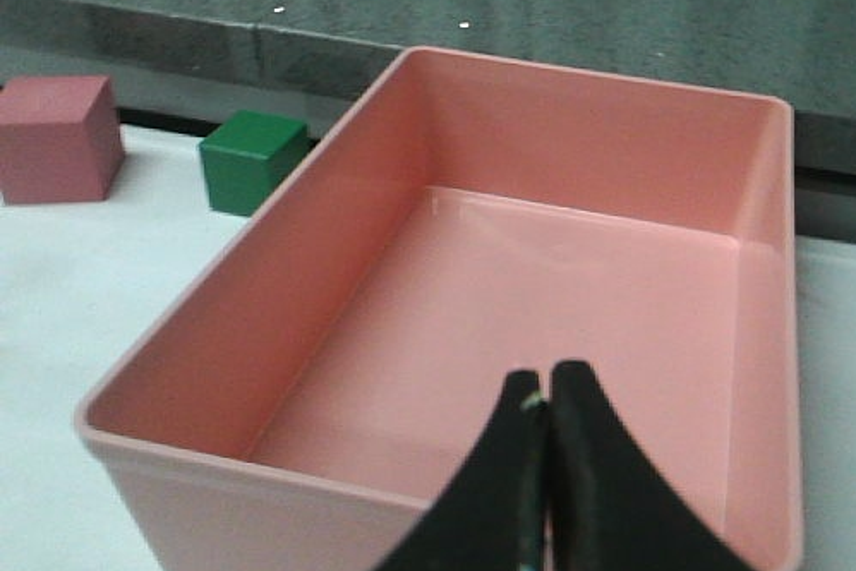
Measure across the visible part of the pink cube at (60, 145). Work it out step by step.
Actual span ≈ 8.1 cm
Edges: (59, 78), (62, 202)
Apparent span = √((62 - 59)² + (202 - 78)²) = 124 px
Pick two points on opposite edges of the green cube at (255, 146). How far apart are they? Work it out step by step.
Actual span ≈ 6.9 cm
Edges: (208, 197), (282, 117)
Apparent span = √((282 - 208)² + (197 - 117)²) = 109 px
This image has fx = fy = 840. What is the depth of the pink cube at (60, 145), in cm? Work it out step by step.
Depth = focal length · actual span / apparent span = 840 · 8.1 / 124 = 54.9 cm
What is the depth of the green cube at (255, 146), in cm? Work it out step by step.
Depth = focal length · actual span / apparent span = 840 · 6.9 / 109 = 53.2 cm
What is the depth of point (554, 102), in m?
0.52
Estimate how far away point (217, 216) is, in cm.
54.7
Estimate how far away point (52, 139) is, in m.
0.52
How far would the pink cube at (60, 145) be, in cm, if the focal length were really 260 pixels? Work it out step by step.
Depth = focal length · actual span / apparent span = 260 · 8.1 / 124 = 17.0 cm
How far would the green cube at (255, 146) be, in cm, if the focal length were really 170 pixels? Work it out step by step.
Depth = focal length · actual span / apparent span = 170 · 6.9 / 109 = 10.8 cm
